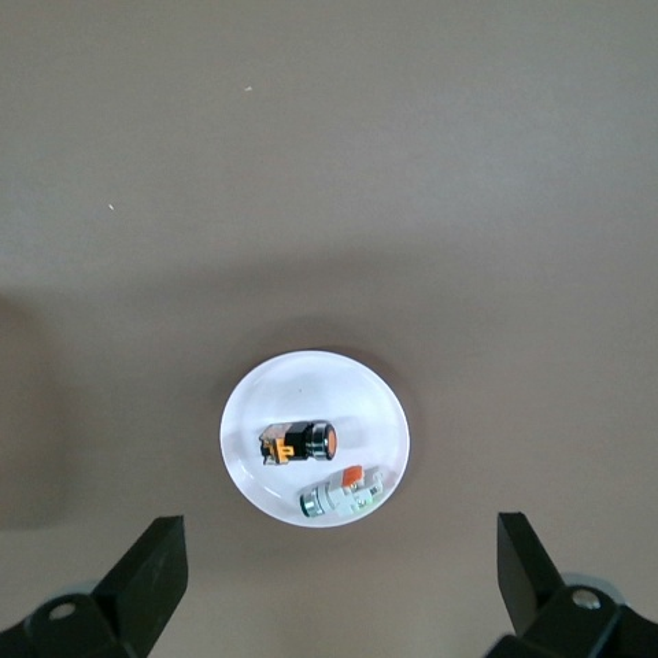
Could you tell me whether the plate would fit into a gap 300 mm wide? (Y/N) Y.
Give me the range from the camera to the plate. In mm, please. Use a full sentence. The distance from the camera to the plate comes out to 524 mm.
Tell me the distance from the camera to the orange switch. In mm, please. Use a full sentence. The distance from the camera to the orange switch is 495 mm.
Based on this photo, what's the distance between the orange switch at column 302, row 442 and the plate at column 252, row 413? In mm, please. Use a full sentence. Taking depth into account, the orange switch and the plate are 64 mm apart.
